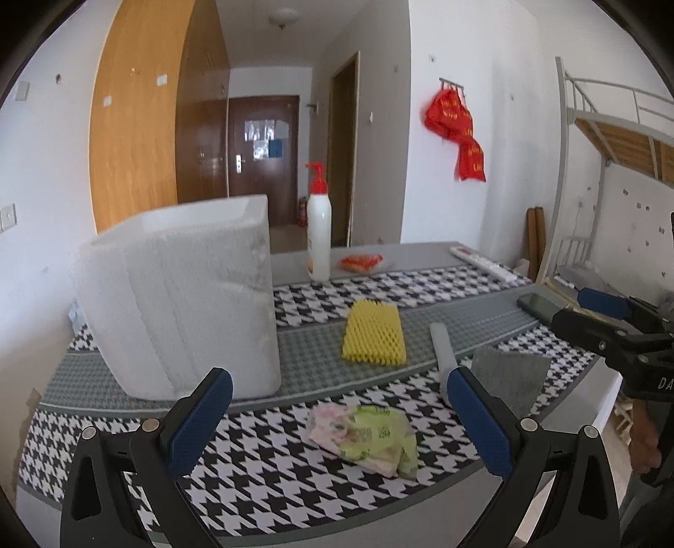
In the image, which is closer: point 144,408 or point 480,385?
point 480,385

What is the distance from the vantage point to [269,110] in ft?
9.702

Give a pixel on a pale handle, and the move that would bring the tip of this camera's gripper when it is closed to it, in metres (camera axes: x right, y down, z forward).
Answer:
(442,345), offset (0.124, 0.028, 0.158)

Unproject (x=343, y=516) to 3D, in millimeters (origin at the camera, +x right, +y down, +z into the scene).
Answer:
(3, 155, 130)

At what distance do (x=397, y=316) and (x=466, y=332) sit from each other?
0.102 m

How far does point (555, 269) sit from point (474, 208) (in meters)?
0.719

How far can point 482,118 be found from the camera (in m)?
1.276

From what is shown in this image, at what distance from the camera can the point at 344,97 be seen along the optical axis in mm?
2208

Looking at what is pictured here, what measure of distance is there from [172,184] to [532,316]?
153.2cm

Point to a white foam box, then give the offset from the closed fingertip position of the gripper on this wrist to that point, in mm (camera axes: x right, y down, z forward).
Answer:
(181, 304), offset (-113, -27, 32)

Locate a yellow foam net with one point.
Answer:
(373,332)

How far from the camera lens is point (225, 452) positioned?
17.0cm

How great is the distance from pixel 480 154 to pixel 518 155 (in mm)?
618

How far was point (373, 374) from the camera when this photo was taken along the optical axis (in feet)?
0.856

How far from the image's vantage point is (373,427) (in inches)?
6.84

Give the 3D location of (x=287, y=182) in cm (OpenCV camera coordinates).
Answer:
(-75.8, -164.0, 357.1)

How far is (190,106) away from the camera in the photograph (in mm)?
1110

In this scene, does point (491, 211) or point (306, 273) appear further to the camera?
point (491, 211)

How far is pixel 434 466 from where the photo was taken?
16.4 cm
